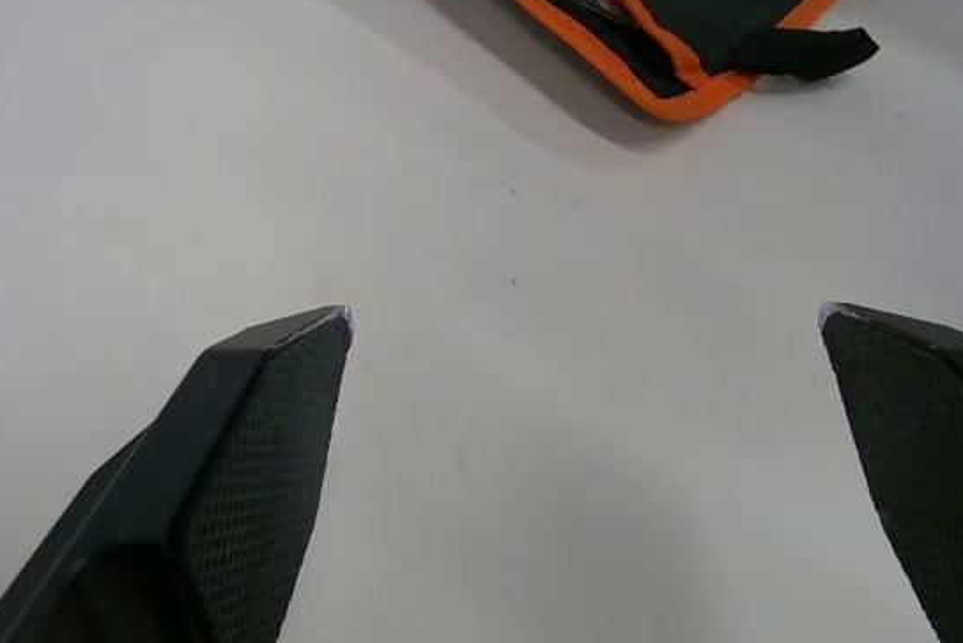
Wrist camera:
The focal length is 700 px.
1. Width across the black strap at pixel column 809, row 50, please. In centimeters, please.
approx. 1.6 centimetres
